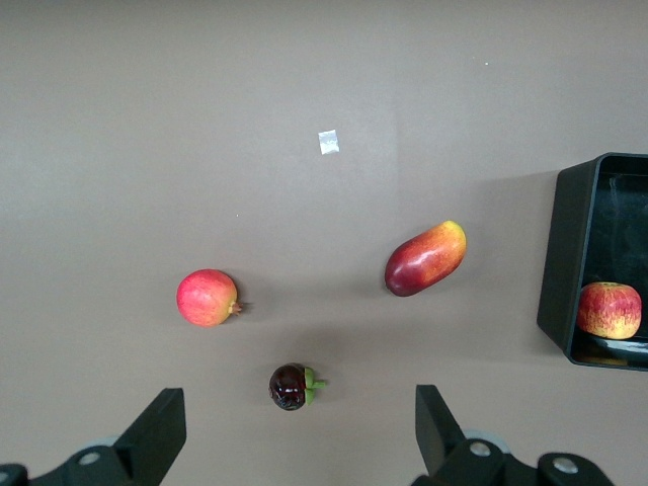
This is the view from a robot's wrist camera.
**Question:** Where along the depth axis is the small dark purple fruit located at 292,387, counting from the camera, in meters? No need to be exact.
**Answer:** 0.53 meters

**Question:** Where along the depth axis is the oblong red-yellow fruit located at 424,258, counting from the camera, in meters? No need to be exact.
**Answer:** 0.49 meters

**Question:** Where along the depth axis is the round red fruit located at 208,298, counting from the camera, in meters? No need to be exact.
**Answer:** 0.50 meters

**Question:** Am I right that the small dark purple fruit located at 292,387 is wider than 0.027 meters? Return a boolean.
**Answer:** true

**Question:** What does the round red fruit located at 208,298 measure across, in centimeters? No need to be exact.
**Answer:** 8 centimeters

